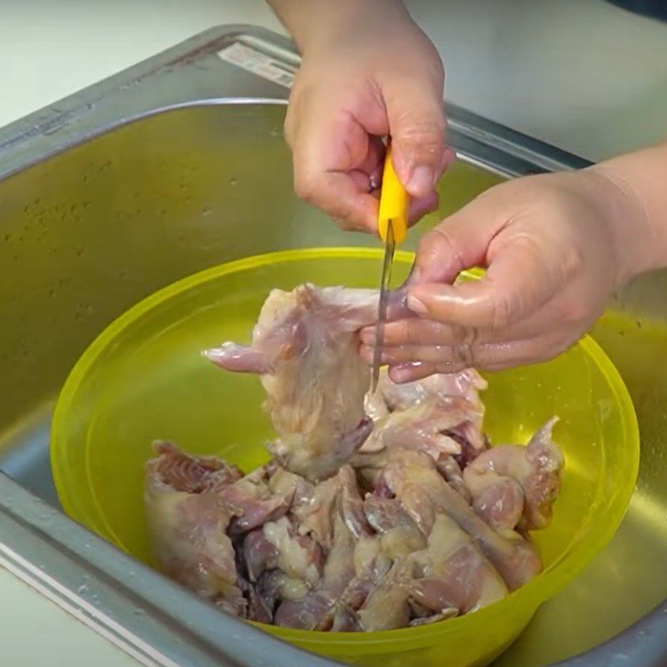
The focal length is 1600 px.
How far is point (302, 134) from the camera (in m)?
0.929
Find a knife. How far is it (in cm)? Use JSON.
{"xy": [390, 239], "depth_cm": 87.2}
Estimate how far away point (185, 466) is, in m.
0.995
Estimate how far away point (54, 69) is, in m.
1.185
